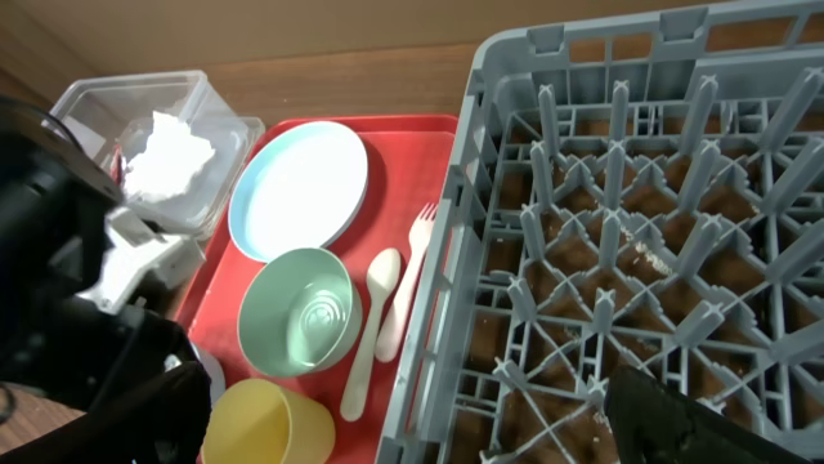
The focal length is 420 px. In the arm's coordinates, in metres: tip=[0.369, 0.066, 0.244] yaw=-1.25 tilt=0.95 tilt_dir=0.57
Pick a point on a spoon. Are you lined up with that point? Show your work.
Spoon: at (384, 268)
Spot straight below the gripper: (520, 429)
Error right in the picture: about -0.112 m
Error up in the picture: about 0.139 m
Picture right, in the arm's axes = (cos(yaw), sin(yaw)) = (cos(-1.25), sin(-1.25)) = (0.315, -0.949)
Picture up, in the arm's axes = (-sin(yaw), cos(yaw)) = (0.949, 0.315)
Move = error right * picture right + error up * picture up = -0.112 * (0.315, -0.949) + 0.139 * (0.949, 0.315) = (0.097, 0.150) m
New position = tip + move = (0.369, 0.066) + (0.097, 0.150) = (0.466, 0.216) m
Distance to move = sqrt(0.097^2 + 0.150^2) = 0.179 m
Lined up (within 0.02 m)? 0.179 >= 0.02, so no
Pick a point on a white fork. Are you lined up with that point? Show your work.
White fork: at (390, 337)
Spot straight below the gripper: (520, 429)
Error right in the picture: about -0.105 m
Error up in the picture: about 0.075 m
Picture right, in the arm's axes = (cos(yaw), sin(yaw)) = (cos(-1.25), sin(-1.25)) = (0.315, -0.949)
Picture up, in the arm's axes = (-sin(yaw), cos(yaw)) = (0.949, 0.315)
Move = error right * picture right + error up * picture up = -0.105 * (0.315, -0.949) + 0.075 * (0.949, 0.315) = (0.038, 0.123) m
New position = tip + move = (0.369, 0.066) + (0.038, 0.123) = (0.407, 0.189) m
Distance to move = sqrt(0.038^2 + 0.123^2) = 0.129 m
Lined up (within 0.02 m)? 0.129 >= 0.02, so no
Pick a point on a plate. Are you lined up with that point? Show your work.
Plate: at (299, 193)
Spot straight below the gripper: (520, 429)
Error right in the picture: about -0.228 m
Error up in the picture: about 0.252 m
Picture right, in the arm's axes = (cos(yaw), sin(yaw)) = (cos(-1.25), sin(-1.25)) = (0.315, -0.949)
Picture up, in the arm's axes = (-sin(yaw), cos(yaw)) = (0.949, 0.315)
Move = error right * picture right + error up * picture up = -0.228 * (0.315, -0.949) + 0.252 * (0.949, 0.315) = (0.167, 0.296) m
New position = tip + move = (0.369, 0.066) + (0.167, 0.296) = (0.536, 0.362) m
Distance to move = sqrt(0.167^2 + 0.296^2) = 0.340 m
Lined up (within 0.02 m)? 0.340 >= 0.02, so no
